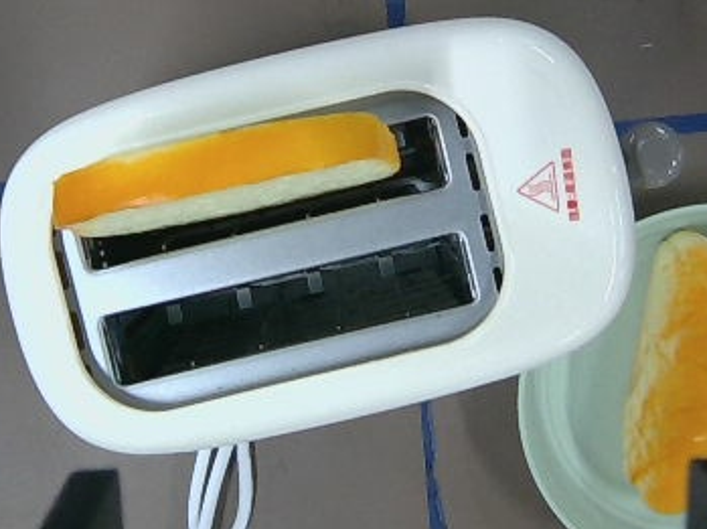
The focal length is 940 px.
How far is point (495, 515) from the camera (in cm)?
50.4
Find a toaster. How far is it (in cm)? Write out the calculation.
Position in the image: (442, 276)
Opposite edges: (13, 311), (622, 159)
Size in the image = sqrt((622 - 13)**2 + (311 - 159)**2) = 628 px
Real size ~ 21.6 cm
Depth = focal length * real size / size in the image = 940 * 21.6 / 628 = 32.3 cm
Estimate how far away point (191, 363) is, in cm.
33.8
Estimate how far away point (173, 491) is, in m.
0.50
